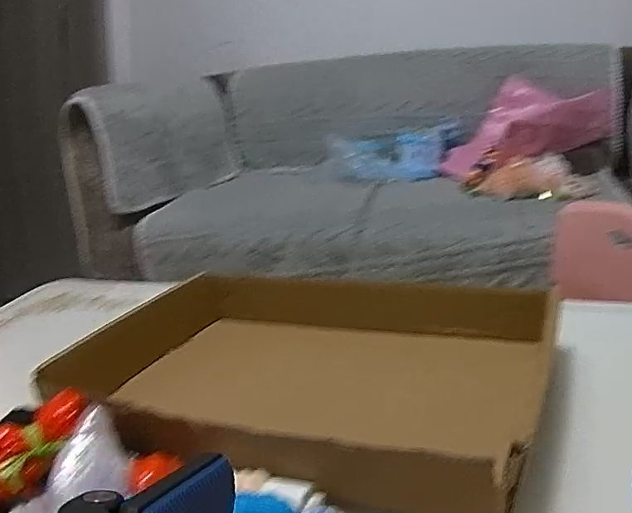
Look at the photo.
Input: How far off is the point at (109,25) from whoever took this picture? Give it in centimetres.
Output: Around 207.6 centimetres.
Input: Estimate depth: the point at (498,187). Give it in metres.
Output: Around 1.268 metres.
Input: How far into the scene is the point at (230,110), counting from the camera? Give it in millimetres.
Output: Around 1891 millimetres.
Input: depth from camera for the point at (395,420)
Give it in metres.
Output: Around 0.369 metres.
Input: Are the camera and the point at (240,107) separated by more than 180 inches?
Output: Nope.
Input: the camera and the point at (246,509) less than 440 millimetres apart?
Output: Yep.
